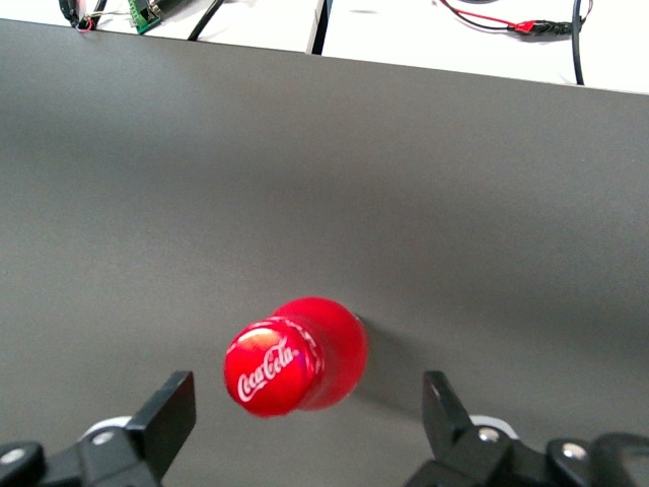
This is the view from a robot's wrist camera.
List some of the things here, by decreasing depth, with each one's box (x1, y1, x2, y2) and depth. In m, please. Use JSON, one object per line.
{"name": "red and black cable", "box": [439, 0, 593, 37], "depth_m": 0.332}
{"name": "black cable", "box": [572, 0, 584, 85], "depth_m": 0.327}
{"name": "red Coca-Cola bottle", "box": [224, 297, 368, 417], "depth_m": 0.114}

